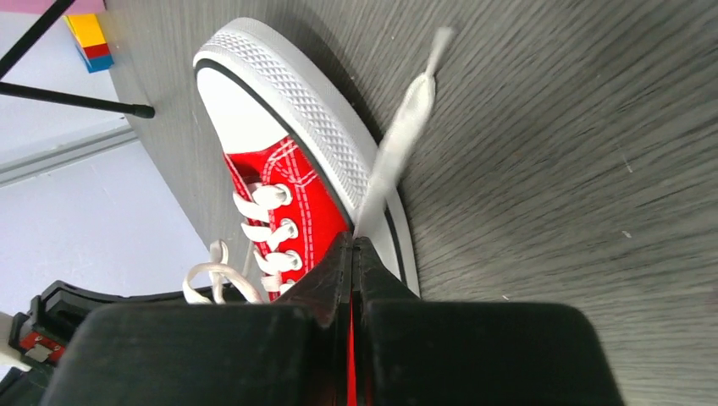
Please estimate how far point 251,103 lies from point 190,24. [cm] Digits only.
16.6

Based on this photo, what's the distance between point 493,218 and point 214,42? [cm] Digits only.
12.9

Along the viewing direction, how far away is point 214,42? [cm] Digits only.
14.7

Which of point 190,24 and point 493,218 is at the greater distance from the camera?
point 190,24

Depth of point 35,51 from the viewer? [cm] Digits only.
55.6

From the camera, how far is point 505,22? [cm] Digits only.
9.6

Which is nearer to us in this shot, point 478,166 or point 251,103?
point 478,166

